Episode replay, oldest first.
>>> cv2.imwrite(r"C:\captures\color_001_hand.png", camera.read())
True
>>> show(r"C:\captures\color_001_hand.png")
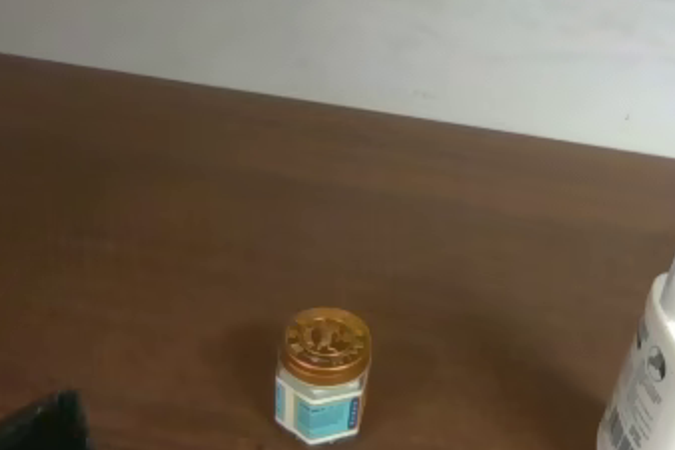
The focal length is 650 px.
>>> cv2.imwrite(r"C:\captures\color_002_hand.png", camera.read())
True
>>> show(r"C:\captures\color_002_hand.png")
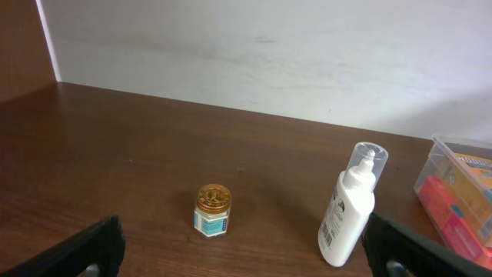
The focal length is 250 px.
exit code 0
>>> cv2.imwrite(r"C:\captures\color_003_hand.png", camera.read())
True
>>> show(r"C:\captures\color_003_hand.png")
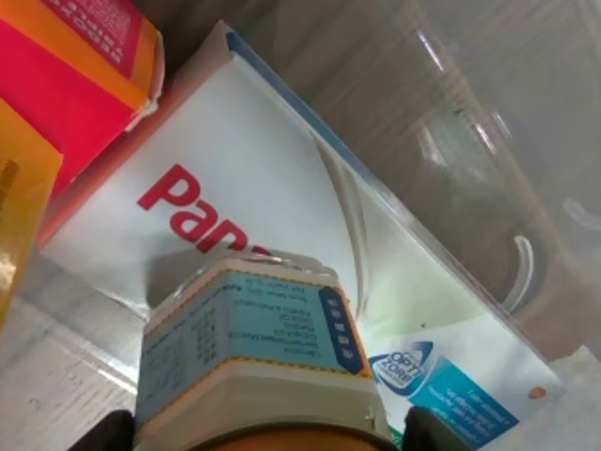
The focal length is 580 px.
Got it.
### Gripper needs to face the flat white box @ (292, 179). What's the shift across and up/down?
right: 0.2 in and up: 1.4 in

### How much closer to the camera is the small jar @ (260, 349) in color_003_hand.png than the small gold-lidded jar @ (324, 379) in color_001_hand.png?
7.1 in

